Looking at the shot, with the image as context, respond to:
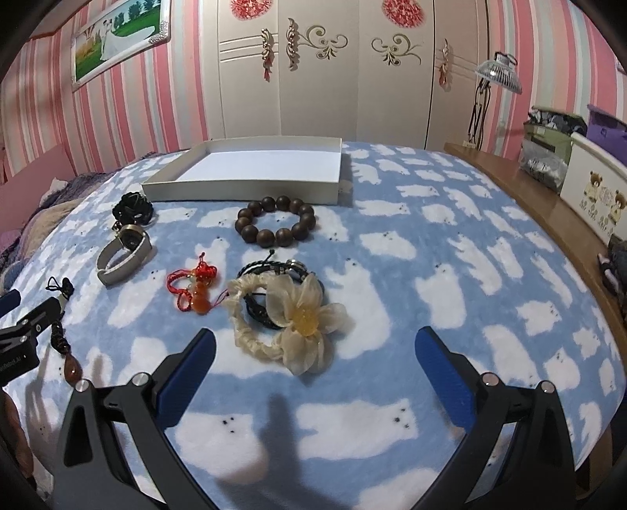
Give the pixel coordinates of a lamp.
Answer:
[498,72]

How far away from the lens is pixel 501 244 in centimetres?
26.0

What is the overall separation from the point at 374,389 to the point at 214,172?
17.00 inches

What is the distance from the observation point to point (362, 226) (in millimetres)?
280

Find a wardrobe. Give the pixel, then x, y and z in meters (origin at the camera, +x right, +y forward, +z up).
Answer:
(321, 66), at (0.037, 0.914, 0.939)

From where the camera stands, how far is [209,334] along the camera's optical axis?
100 mm

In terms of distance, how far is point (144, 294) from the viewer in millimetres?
194

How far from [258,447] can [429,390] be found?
0.119 m

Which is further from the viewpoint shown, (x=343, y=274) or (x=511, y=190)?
(x=511, y=190)

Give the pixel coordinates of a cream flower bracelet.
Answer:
(291, 318)

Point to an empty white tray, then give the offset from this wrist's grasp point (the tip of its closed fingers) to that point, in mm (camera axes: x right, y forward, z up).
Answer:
(258, 166), offset (-106, 297, 210)

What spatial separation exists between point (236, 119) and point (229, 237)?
113.7cm

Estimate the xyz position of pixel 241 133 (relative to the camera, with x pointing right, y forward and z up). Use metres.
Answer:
(-0.391, 1.141, 0.672)

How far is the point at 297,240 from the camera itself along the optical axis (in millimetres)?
258

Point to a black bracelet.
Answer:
(260,308)

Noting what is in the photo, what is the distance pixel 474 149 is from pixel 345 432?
0.962m

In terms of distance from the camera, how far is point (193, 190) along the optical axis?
1.047 feet

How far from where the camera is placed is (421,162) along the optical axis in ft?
1.534

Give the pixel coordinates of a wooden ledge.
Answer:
[548,212]

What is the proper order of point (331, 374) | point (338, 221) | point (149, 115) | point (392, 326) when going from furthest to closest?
point (149, 115) → point (338, 221) → point (392, 326) → point (331, 374)

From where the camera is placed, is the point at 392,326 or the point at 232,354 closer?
the point at 232,354

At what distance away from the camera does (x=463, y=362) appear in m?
0.073

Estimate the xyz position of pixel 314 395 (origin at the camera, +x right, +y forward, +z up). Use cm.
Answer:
(0.1, 13.8, -8.9)
